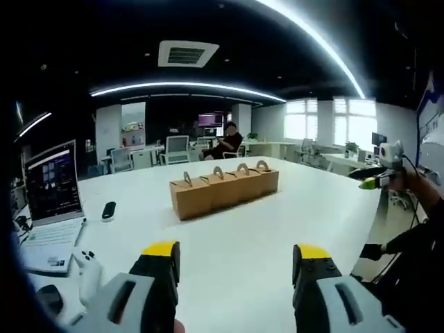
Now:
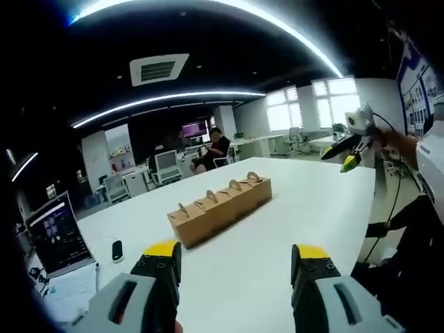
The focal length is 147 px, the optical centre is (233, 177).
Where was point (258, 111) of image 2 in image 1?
[276, 116]
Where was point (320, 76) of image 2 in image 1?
[343, 94]
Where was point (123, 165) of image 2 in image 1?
[134, 141]
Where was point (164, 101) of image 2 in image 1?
[186, 88]
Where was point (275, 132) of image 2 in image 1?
[288, 139]
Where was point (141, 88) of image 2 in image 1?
[166, 70]
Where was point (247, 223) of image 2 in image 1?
[248, 208]
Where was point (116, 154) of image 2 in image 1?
[129, 129]
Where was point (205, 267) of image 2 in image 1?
[196, 240]
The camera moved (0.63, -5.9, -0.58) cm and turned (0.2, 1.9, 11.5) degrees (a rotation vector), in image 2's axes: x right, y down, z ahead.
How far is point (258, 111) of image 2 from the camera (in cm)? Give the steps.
Same point in image 1: (276, 116)
Lens distortion: too large to triangulate
Depth by eye ≈ 568.4 cm
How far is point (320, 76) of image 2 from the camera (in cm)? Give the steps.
Same point in image 1: (343, 94)
Lens distortion: too large to triangulate
Depth by eye ≈ 320.3 cm
